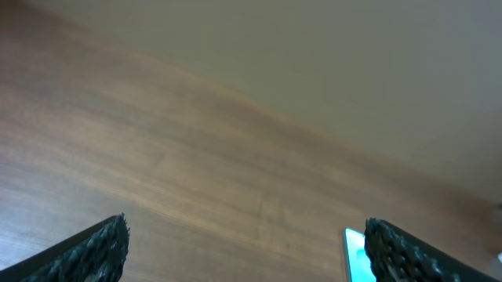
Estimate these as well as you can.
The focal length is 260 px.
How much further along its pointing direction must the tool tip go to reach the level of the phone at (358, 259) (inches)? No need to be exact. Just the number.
7

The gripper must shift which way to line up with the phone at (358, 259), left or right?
right

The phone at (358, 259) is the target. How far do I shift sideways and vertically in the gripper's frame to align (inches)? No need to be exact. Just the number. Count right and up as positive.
6, -10

